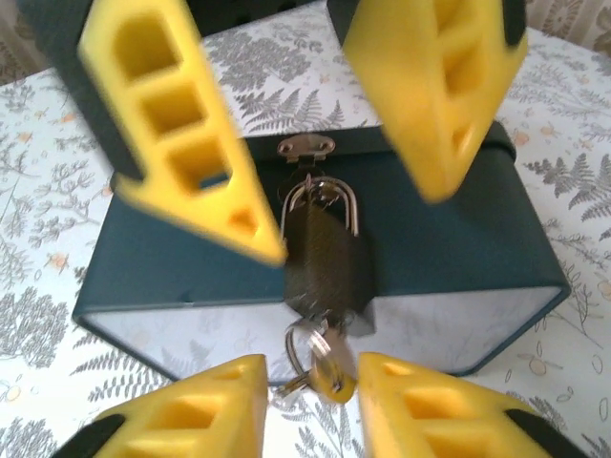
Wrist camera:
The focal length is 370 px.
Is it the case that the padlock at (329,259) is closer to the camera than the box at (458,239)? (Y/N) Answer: Y
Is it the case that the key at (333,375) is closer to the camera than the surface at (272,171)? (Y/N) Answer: Y
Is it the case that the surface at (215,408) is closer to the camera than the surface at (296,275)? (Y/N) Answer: Y
